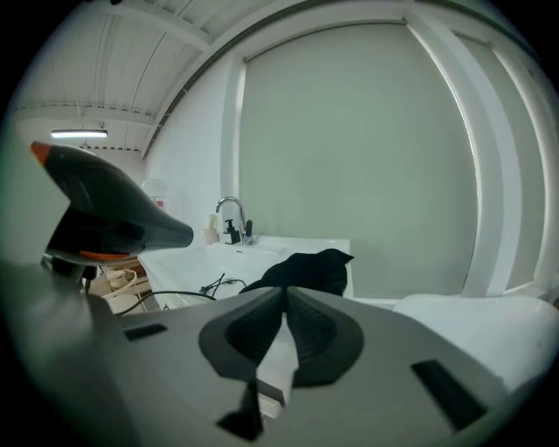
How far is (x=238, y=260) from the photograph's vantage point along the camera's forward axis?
2.144 ft

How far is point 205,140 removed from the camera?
0.90 m

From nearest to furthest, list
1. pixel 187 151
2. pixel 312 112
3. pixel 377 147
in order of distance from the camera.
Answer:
pixel 377 147
pixel 312 112
pixel 187 151

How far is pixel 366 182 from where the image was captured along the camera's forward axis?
583 millimetres

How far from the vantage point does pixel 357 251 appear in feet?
2.08

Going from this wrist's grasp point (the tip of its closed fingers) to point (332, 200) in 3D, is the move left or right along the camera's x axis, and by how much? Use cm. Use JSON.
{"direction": "right", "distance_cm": 27.1}

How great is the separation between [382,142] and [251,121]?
0.90 meters

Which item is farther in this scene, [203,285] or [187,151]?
[187,151]

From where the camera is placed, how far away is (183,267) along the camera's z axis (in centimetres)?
60.1

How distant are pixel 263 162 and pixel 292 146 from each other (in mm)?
222

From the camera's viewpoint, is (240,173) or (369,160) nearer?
(369,160)

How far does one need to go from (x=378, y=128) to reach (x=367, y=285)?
2.797 ft

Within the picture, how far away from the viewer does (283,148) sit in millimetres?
763

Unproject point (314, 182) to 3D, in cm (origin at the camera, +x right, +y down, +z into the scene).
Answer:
(17.4, -21.7, 70.3)

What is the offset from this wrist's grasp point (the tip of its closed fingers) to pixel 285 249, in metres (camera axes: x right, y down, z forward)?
(0.019, 0.074, 0.478)

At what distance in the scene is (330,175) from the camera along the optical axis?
659 mm

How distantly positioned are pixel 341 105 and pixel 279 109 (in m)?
0.40

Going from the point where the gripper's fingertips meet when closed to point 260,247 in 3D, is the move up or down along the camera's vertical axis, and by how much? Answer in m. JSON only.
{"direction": "down", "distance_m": 0.079}

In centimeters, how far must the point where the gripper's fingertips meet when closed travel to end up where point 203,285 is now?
61.5

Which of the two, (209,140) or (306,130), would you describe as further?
(209,140)

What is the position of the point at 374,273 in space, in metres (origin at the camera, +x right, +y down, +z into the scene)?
(0.495, 0.285, 0.601)

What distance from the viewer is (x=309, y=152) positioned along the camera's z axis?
694 mm

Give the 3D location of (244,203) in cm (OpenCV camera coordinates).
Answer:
(-27.5, -12.6, 93.7)

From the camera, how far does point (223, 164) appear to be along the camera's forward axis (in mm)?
843

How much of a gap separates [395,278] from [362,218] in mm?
387

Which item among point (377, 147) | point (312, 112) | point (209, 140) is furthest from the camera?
point (209, 140)

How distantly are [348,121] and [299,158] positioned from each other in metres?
0.35
